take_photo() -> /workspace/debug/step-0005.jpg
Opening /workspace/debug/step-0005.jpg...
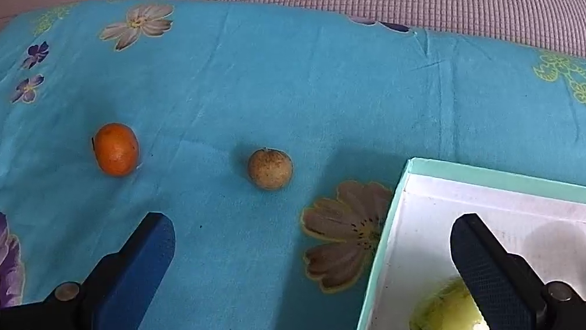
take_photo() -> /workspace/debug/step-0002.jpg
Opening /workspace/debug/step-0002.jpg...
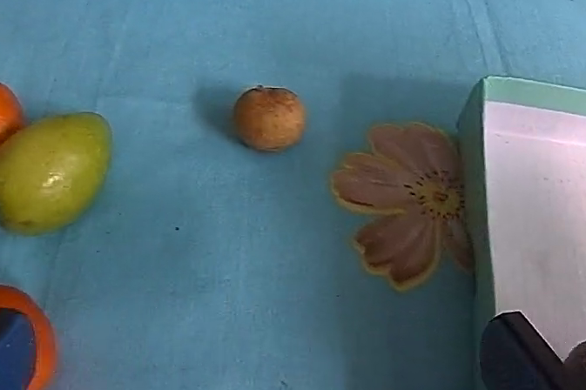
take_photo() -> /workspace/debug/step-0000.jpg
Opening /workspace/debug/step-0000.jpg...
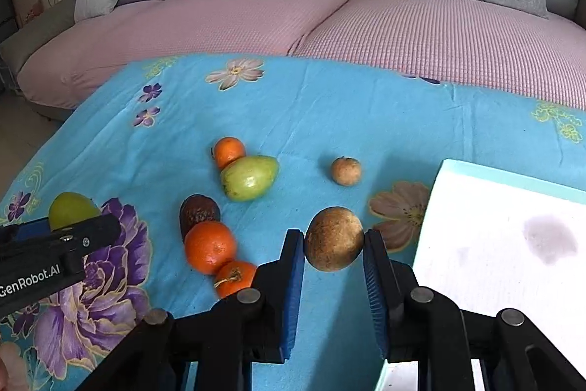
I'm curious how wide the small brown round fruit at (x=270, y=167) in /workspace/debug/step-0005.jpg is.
1.1 inches

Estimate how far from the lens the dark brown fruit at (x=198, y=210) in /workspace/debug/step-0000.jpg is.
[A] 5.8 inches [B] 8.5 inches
B

